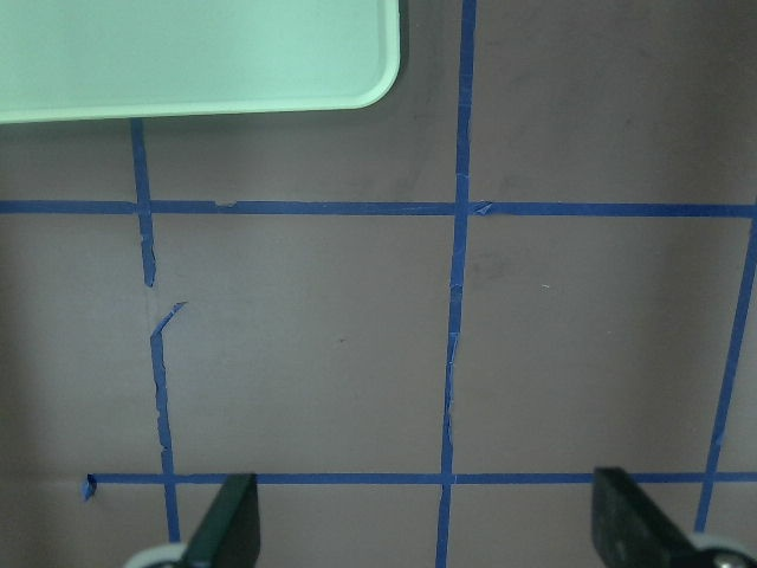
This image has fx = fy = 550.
Vertical misalignment, gripper frame, to the smooth mint-green tray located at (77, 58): how much and which way in cm? Use signs: + is up.
19.5
how far left-right is the smooth mint-green tray relative to the hand
Report lengths in cm. Positive means right.
-23.0
how far forward along the tool axis is the smooth mint-green tray relative to the finger tips
Report lengths in cm.
24.8
